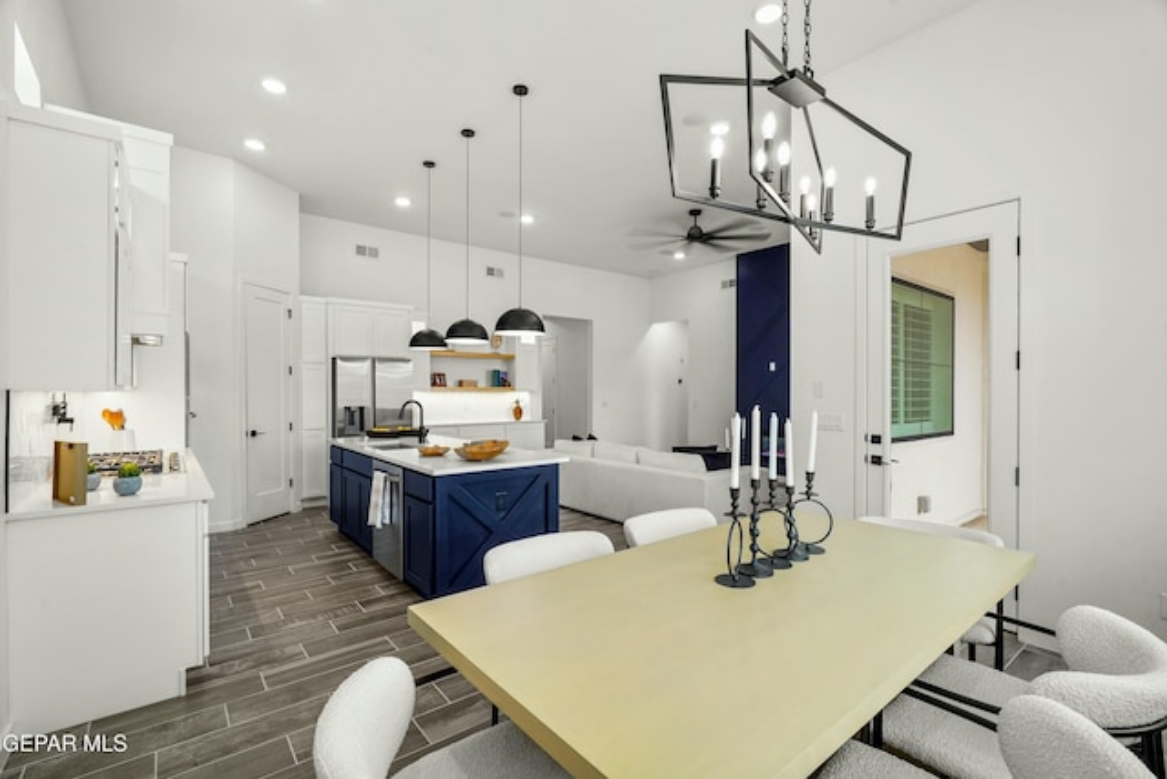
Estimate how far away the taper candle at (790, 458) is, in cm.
173.0
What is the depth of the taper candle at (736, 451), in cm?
182.3
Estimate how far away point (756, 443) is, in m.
1.691
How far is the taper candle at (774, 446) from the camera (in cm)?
168.5
